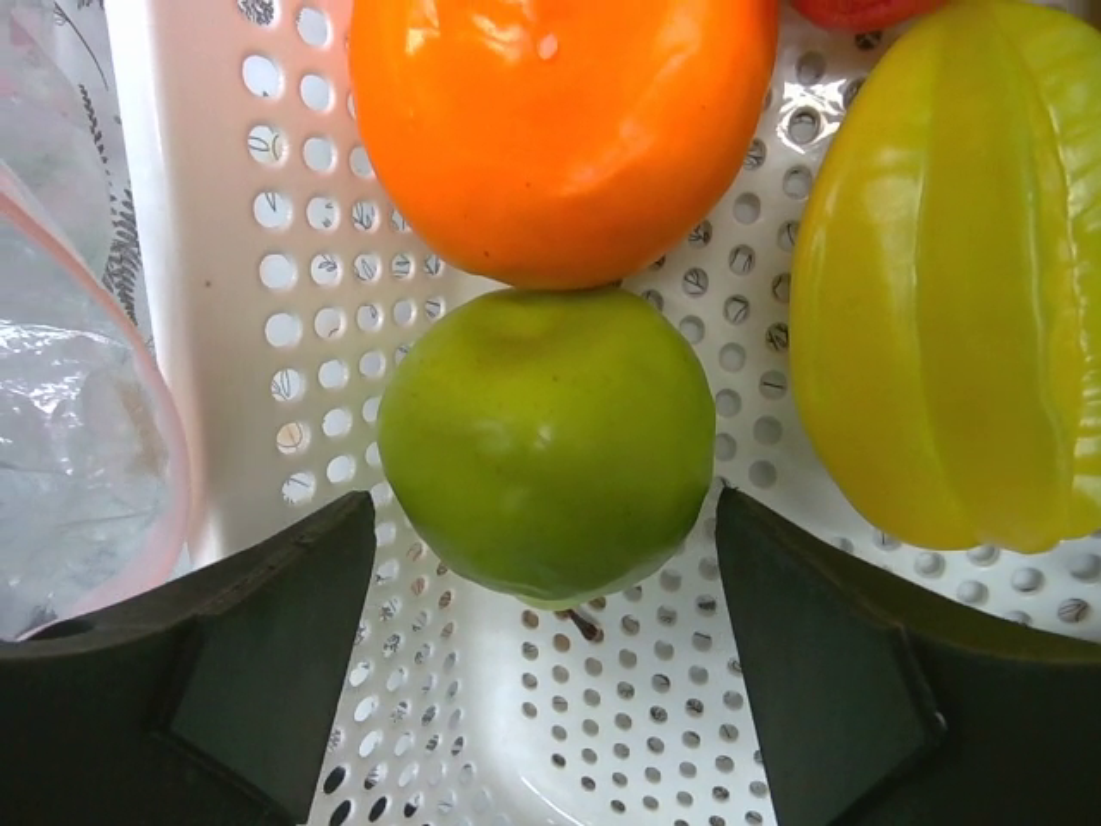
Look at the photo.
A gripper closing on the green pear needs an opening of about seven centimetres.
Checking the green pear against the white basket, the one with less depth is the green pear.
